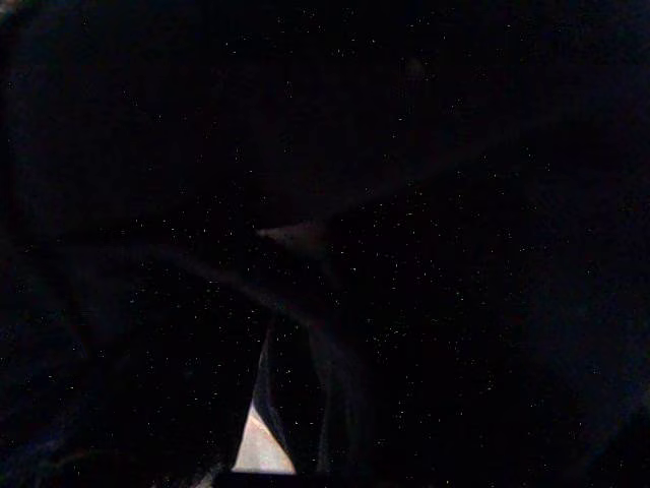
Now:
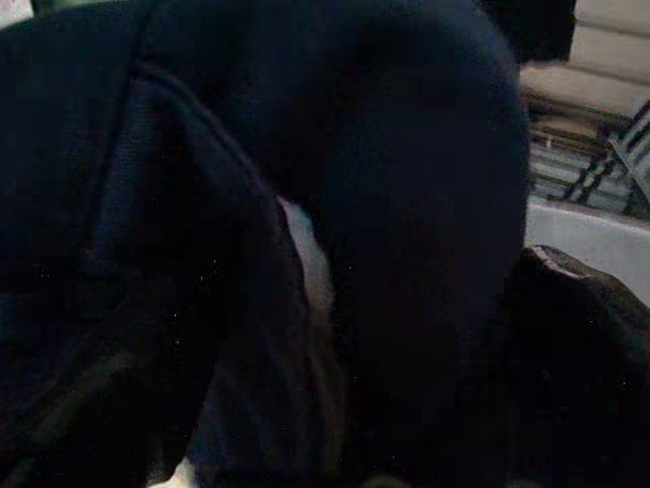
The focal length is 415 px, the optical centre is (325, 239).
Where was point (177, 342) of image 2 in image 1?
on the gripper
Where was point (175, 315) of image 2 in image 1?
on the gripper
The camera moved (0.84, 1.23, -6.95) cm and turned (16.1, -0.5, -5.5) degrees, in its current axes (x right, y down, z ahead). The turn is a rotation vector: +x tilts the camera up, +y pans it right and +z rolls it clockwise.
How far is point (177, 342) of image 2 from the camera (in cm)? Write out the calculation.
In image 1: it moves with the camera, so can't triangulate
Depth ~ 6.4 cm
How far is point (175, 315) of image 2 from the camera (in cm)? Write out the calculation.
In image 1: it moves with the camera, so can't triangulate
Depth ~ 6.4 cm
